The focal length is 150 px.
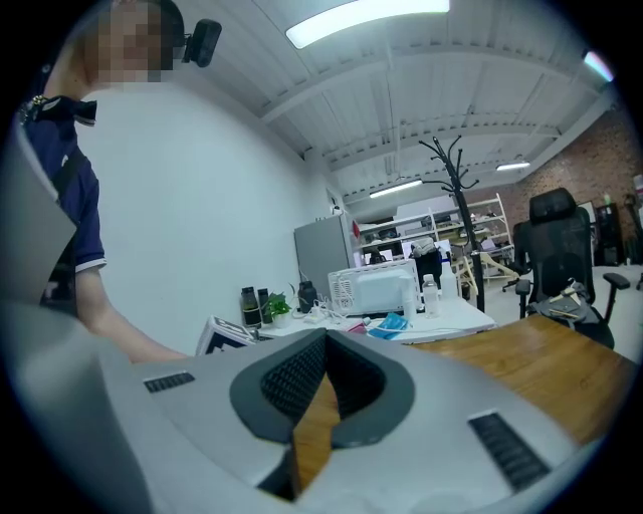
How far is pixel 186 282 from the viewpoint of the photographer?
625 mm

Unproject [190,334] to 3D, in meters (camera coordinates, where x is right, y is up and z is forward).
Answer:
(-0.665, -0.405, 0.572)

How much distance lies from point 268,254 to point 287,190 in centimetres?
85.9

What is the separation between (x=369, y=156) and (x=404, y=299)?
255.3 cm

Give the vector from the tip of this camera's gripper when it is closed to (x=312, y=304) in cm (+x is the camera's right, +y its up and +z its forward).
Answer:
(-5.9, -28.3, 88.3)

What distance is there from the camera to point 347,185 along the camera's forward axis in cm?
353.7

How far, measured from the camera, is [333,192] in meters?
2.369

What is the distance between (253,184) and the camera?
1192 millimetres

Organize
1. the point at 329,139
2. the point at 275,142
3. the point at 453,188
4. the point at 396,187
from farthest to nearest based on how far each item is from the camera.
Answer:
the point at 396,187 > the point at 329,139 > the point at 275,142 > the point at 453,188

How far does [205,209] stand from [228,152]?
22.57 inches

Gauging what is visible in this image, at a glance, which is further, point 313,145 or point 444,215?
point 444,215

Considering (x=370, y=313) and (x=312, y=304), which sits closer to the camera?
(x=370, y=313)

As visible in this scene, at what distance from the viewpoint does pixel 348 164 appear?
96.56 inches

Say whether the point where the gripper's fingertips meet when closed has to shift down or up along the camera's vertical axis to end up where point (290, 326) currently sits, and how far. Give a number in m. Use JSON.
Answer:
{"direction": "down", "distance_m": 0.347}

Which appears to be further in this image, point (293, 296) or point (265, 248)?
point (293, 296)

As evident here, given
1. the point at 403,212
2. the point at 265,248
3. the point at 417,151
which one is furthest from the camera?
the point at 403,212

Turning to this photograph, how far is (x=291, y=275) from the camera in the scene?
1.422 metres

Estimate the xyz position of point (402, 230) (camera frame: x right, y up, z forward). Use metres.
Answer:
(2.345, 0.708, 4.186)

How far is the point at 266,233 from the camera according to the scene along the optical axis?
124.0 cm

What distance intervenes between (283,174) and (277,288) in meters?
1.289

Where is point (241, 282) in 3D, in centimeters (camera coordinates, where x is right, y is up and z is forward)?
(-53.6, -18.7, 93.3)

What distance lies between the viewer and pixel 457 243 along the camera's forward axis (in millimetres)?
2705

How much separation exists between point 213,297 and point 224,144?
3.784 feet

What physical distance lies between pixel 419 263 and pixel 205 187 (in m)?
2.345

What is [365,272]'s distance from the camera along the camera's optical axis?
2.441ft

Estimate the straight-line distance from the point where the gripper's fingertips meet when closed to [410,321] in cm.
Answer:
61.9

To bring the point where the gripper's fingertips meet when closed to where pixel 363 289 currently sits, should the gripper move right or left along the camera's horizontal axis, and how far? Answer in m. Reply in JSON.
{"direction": "right", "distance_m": 0.204}
